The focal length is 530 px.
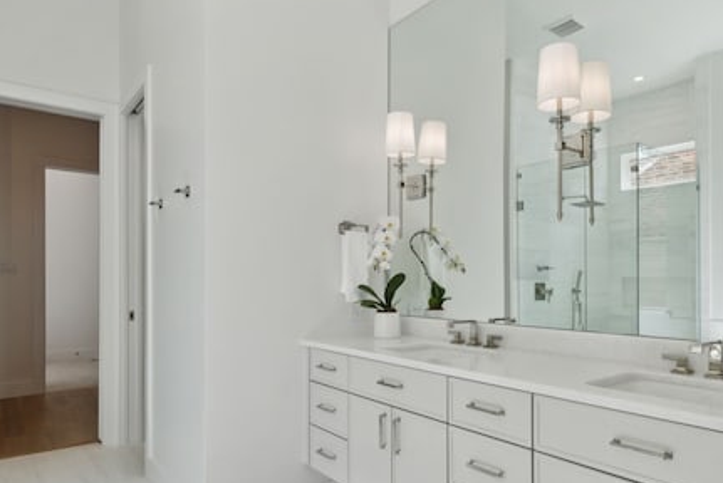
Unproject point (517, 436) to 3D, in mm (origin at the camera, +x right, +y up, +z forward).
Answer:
(444, -556, 1422)

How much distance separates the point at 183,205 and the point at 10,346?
141 inches

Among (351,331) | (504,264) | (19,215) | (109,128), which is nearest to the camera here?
(504,264)

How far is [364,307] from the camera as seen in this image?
2.67 meters

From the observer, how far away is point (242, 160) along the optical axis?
7.68 ft

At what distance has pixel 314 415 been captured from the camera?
236 cm

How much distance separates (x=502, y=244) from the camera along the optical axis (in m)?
2.24

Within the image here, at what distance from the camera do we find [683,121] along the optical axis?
5.38 feet

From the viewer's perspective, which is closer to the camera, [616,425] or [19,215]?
[616,425]

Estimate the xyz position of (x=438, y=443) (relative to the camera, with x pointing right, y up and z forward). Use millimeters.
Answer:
(261, -680, 1700)

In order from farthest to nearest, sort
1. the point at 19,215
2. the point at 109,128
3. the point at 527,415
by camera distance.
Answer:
the point at 19,215 > the point at 109,128 > the point at 527,415

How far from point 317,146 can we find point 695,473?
2.02 m

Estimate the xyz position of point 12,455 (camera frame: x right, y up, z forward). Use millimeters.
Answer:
(-2170, -1346, 3357)

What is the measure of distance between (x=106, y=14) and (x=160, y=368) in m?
2.46

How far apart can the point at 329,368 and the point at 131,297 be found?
190cm

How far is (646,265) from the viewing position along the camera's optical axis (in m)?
1.72

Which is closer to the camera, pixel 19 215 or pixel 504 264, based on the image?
pixel 504 264

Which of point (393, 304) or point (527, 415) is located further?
point (393, 304)

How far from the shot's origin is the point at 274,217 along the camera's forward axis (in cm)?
242

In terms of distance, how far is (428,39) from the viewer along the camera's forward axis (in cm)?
268

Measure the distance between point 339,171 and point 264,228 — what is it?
0.50 meters

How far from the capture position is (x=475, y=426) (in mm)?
1561

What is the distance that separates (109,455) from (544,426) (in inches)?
117
